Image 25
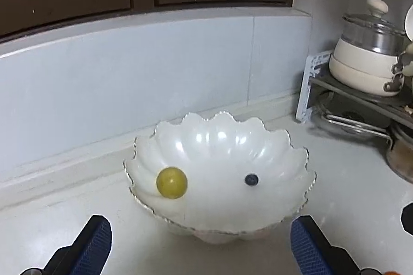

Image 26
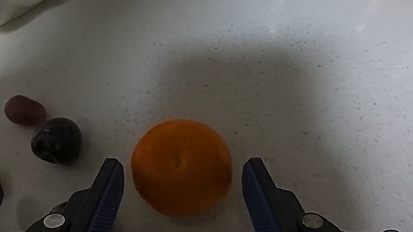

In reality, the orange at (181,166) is 43mm wide.
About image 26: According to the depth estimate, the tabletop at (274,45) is 182mm from the camera.
